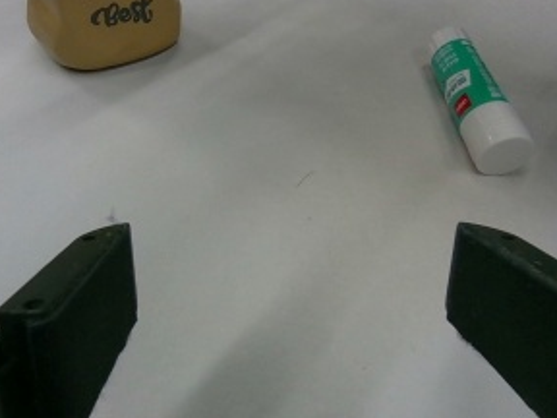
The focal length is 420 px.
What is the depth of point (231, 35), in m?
0.271
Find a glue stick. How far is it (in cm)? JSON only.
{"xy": [488, 124], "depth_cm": 19.6}
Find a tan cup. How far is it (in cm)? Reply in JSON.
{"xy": [101, 26], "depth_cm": 21.5}
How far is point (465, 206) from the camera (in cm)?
19.4
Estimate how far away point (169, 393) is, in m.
0.136
